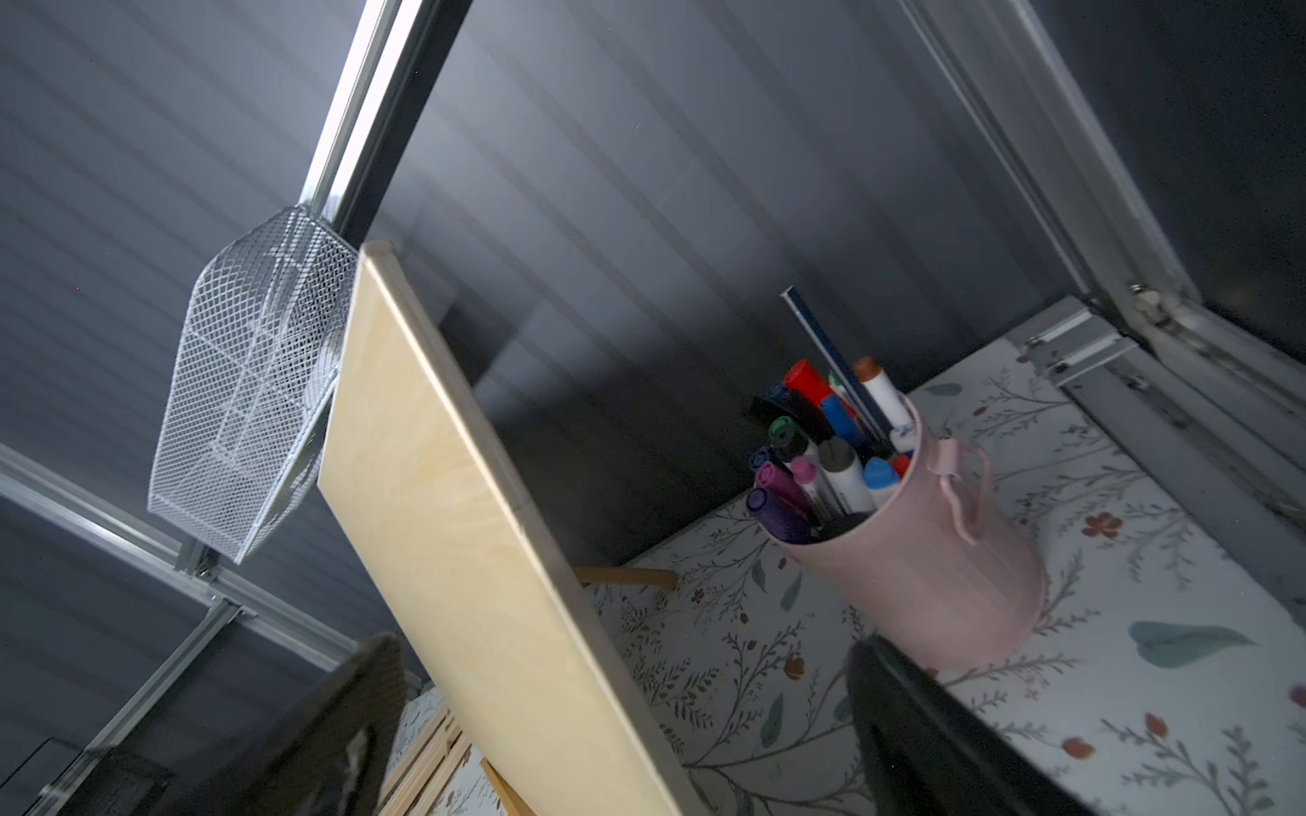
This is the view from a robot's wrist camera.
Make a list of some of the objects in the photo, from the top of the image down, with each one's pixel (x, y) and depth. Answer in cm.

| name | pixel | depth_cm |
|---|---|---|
| marker pen | [802, 378] | 23.5 |
| marker pen | [877, 383] | 20.8 |
| marker pen | [843, 424] | 20.9 |
| marker pen | [789, 441] | 20.8 |
| marker pen | [839, 464] | 19.2 |
| marker pen | [806, 474] | 20.0 |
| marker pen | [880, 479] | 18.9 |
| marker pen | [779, 483] | 21.8 |
| marker pen | [783, 522] | 21.5 |
| pink cup | [940, 572] | 20.1 |

